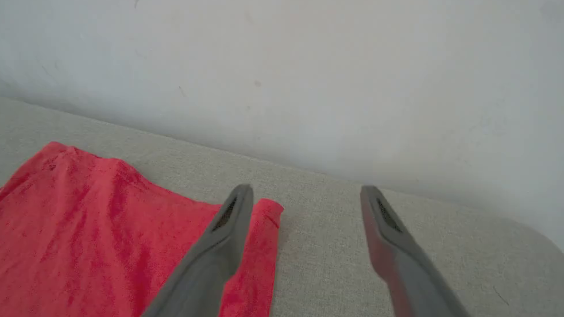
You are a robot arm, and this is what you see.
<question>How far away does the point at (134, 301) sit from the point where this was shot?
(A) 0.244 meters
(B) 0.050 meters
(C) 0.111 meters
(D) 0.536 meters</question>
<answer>A</answer>
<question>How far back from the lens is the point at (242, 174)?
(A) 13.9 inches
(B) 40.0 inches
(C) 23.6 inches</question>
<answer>A</answer>
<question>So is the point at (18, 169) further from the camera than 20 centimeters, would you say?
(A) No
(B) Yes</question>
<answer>B</answer>
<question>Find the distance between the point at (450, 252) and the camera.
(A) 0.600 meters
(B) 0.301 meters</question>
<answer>B</answer>
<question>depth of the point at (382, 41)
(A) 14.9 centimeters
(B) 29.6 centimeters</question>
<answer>B</answer>
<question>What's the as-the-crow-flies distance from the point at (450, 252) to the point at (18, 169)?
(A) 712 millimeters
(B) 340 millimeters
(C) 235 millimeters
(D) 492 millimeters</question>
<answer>D</answer>
